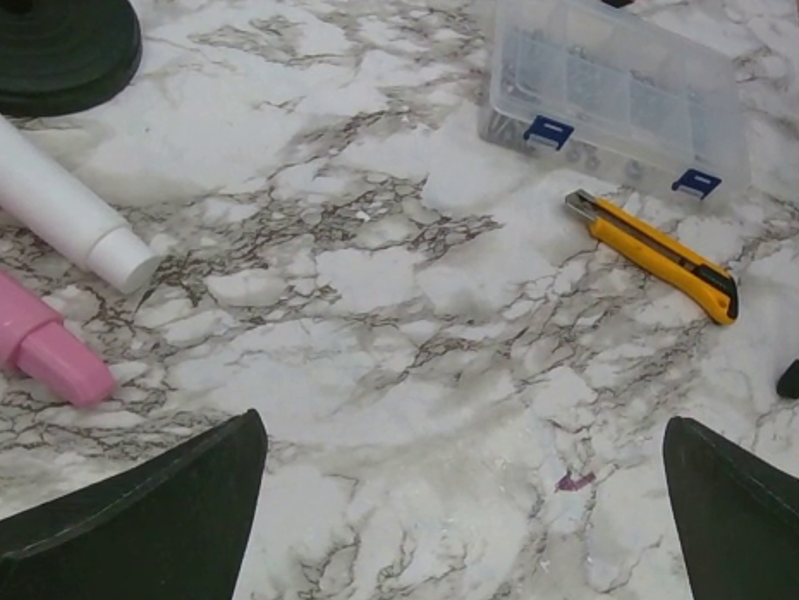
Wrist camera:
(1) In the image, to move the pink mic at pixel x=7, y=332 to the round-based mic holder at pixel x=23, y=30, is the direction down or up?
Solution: Up
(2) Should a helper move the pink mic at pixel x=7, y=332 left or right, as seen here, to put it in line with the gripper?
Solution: Right
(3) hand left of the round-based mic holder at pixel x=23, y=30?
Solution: No
